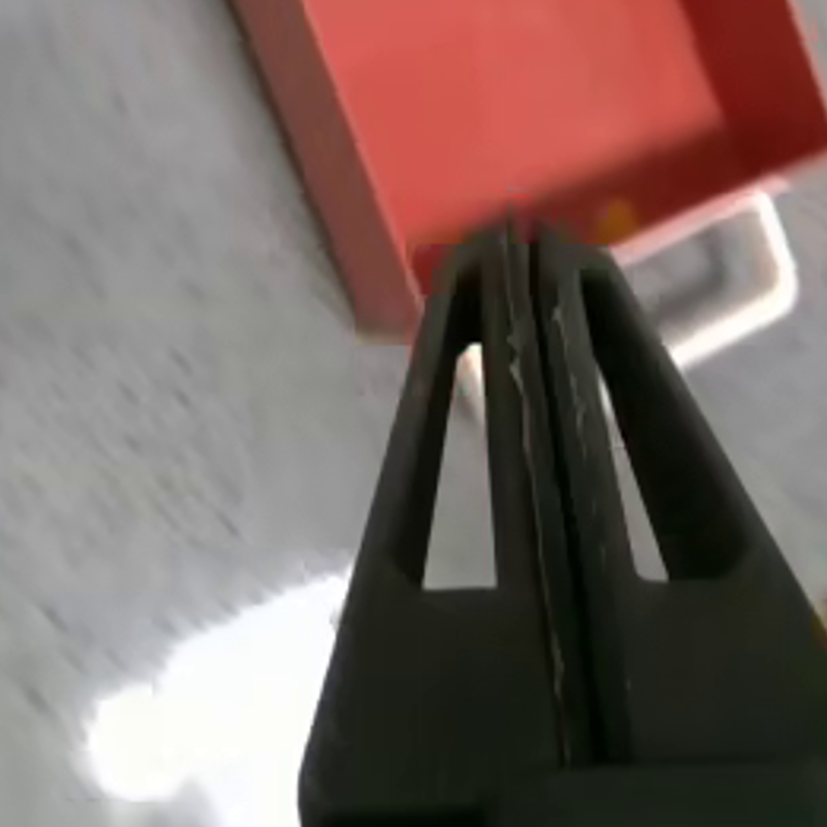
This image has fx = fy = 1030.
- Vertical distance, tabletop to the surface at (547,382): 10.5 inches
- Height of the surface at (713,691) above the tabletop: 11.6 inches
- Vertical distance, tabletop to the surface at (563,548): 11.0 inches
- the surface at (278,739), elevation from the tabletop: 0.0 inches
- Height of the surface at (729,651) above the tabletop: 11.5 inches
